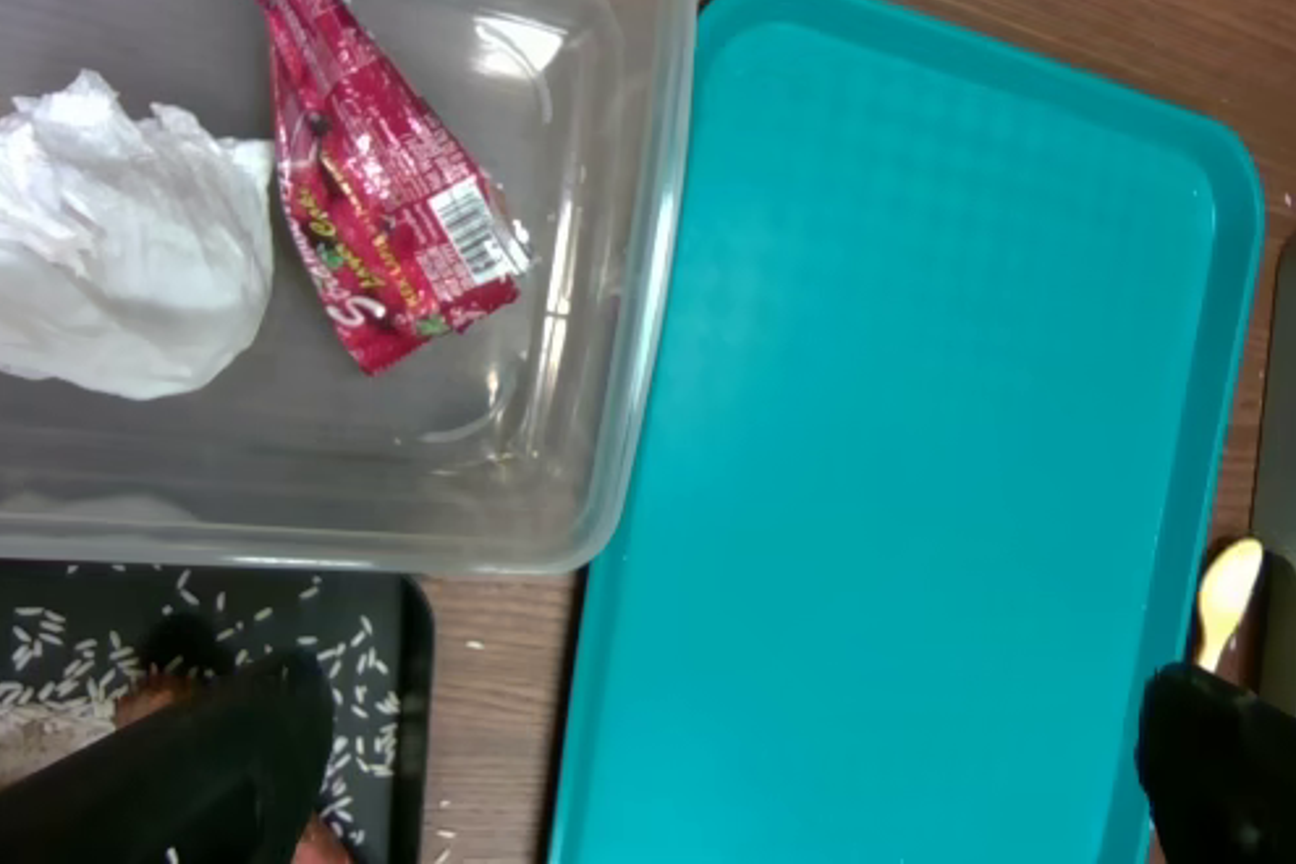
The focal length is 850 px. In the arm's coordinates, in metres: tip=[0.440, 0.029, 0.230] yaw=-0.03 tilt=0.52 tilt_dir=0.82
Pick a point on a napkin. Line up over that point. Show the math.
Napkin: pixel (92, 234)
Where the gripper would land: (512, 444)
Offset right in the image ≈ -0.118 m
Offset up in the image ≈ 0.067 m
Image right, in the arm's axes = (cos(yaw), sin(yaw)) = (cos(-0.03), sin(-0.03)) = (1.000, -0.030)
Image up, in the arm's axes = (-sin(yaw), cos(yaw)) = (0.030, 1.000)
Move = offset right × image right + offset up × image up = -0.118 × (1.000, -0.030) + 0.067 × (0.030, 1.000) = (-0.116, 0.071) m
Target = tip + move = (0.440, 0.029) + (-0.116, 0.071) = (0.324, 0.100) m
Distance to move = √((-0.116)² + 0.071²) = 0.136 m
Lined up before the move (within 0.02 m)? 0.136 ≥ 0.02, so no
